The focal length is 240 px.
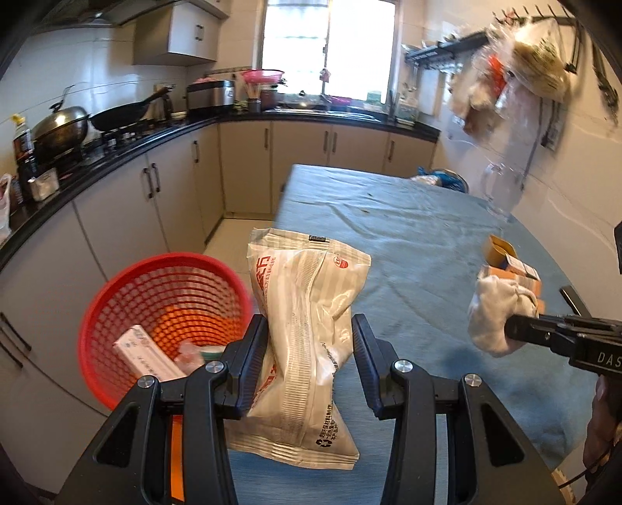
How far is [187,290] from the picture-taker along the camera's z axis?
0.294 metres

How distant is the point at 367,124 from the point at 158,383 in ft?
5.072

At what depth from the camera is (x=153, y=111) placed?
1.143 meters

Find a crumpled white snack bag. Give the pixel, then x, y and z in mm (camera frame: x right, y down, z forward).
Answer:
(307, 310), at (-1, 24, 106)

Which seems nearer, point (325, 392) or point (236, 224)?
point (325, 392)

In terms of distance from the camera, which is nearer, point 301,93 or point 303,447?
point 303,447

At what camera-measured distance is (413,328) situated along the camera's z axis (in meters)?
0.223

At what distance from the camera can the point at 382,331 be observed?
0.218 meters

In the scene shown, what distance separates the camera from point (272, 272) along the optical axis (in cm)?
11.5

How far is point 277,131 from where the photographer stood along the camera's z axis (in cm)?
132.4

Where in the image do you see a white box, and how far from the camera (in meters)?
(148, 356), 0.237 meters

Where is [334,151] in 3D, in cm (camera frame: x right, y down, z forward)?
(15.7, -67.5, 139.3)

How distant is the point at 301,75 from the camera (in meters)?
1.532

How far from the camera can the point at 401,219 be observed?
1.345 feet

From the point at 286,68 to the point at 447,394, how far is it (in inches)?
85.65

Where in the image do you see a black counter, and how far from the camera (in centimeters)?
(133,150), 60.4 centimeters

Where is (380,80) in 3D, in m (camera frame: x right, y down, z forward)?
(0.594, -1.487, 1.523)

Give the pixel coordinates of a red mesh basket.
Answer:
[129,294]

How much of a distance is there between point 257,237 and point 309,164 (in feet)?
4.718

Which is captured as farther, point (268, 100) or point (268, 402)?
point (268, 100)

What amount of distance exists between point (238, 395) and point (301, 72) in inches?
84.25
